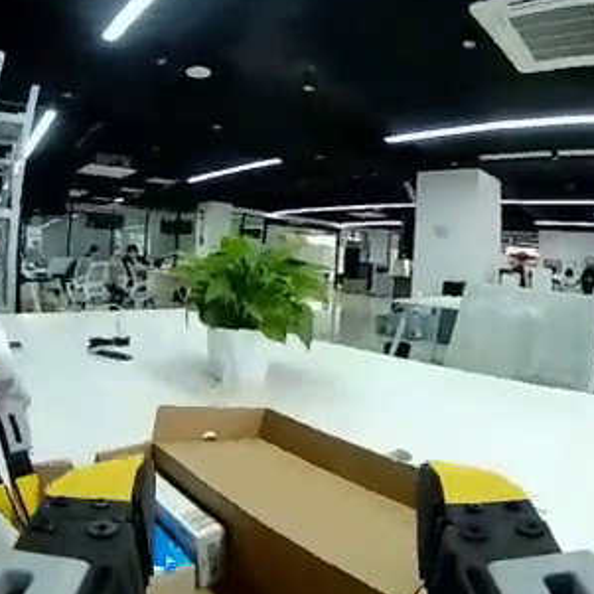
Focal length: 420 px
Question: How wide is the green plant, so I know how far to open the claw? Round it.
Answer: 19cm

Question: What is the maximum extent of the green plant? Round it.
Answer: 30cm

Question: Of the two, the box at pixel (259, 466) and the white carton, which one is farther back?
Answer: the box

